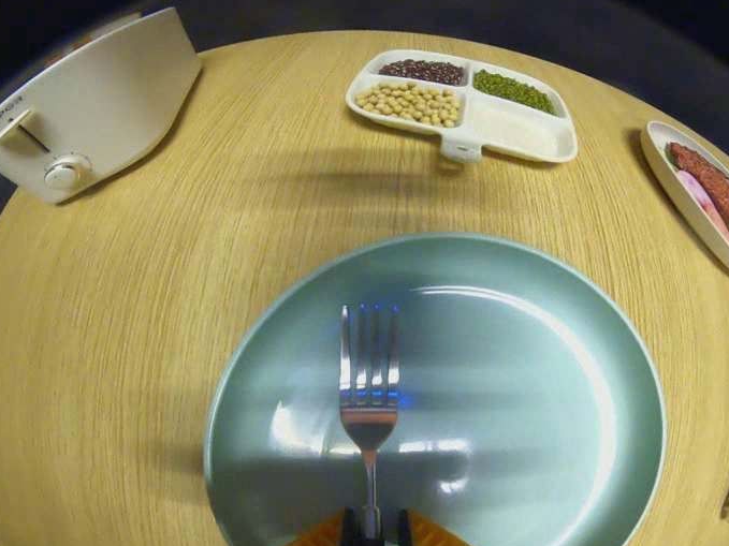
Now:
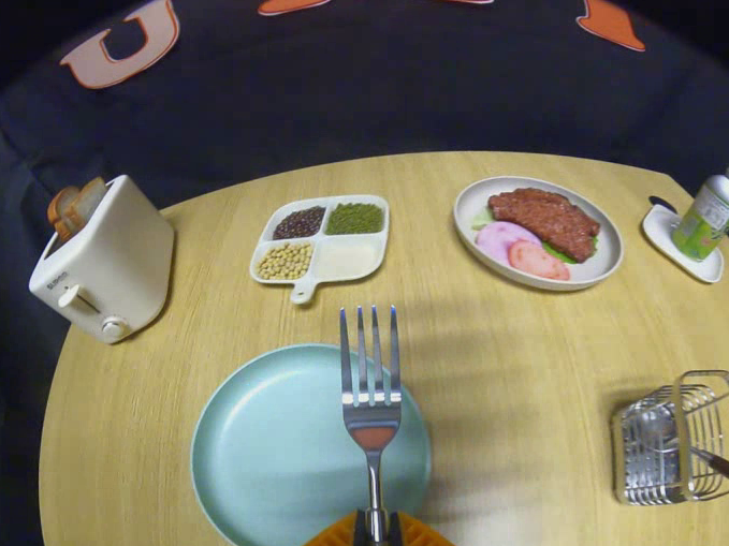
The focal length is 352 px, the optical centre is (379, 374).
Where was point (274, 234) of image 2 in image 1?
[383, 71]
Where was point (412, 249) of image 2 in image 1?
[596, 156]
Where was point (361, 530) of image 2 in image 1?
on the gripper
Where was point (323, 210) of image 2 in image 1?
[461, 69]
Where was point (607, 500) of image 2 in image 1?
[719, 518]
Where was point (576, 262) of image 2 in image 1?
out of view
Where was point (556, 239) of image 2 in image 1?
out of view
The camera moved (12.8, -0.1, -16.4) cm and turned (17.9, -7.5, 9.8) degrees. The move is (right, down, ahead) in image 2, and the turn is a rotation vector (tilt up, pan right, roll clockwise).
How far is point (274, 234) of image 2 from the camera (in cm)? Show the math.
Match in image 1: (383, 71)
Lens distortion: too large to triangulate
Depth by eye ≈ 42.0 cm
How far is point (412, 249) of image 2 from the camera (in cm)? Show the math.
Match in image 1: (596, 156)
Lens distortion: too large to triangulate
Depth by eye ≈ 38.6 cm
